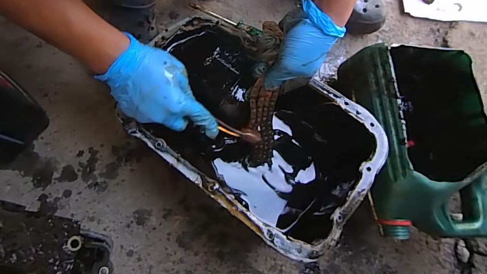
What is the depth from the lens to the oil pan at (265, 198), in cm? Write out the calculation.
Edge pixels: (152, 40), (364, 199)
Actual size parallel to the image plane: about 38.3 cm
Apparent size = sqrt((364 - 152)^2 + (199 - 40)^2) = 265 px
Focal length: about 310 px
Depth = focal length * actual size / apparent size = 310 * 38.3 / 265 = 44.8 cm
